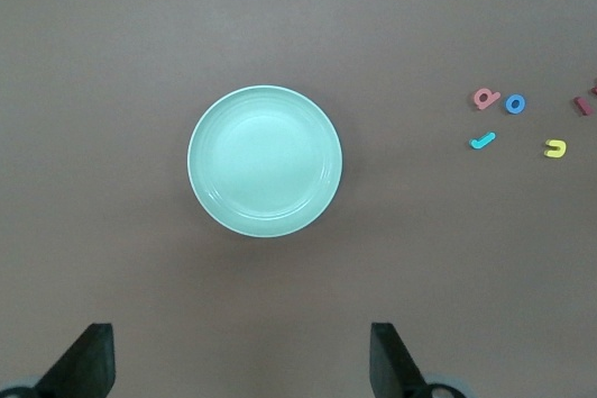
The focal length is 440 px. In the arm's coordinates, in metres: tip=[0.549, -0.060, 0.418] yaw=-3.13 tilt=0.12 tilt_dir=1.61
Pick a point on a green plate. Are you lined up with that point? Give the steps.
Green plate: pixel (265, 152)
Where the gripper would land: (261, 148)
Error right in the picture ≈ 0.005 m
Error up in the picture ≈ -0.005 m
Picture right, in the arm's axes = (cos(yaw), sin(yaw)) = (cos(-3.13), sin(-3.13)) = (-1.000, -0.012)
Picture up, in the arm's axes = (-sin(yaw), cos(yaw)) = (0.012, -1.000)
Move = error right × picture right + error up × picture up = 0.005 × (-1.000, -0.012) + (-0.005) × (0.012, -1.000) = (-0.005, 0.005) m
Target = tip + move = (0.549, -0.060) + (-0.005, 0.005) = (0.544, -0.055) m
Distance to move = √((-0.005)² + 0.005²) = 0.007 m
Lined up (within 0.02 m)? 0.007 < 0.02, so yes
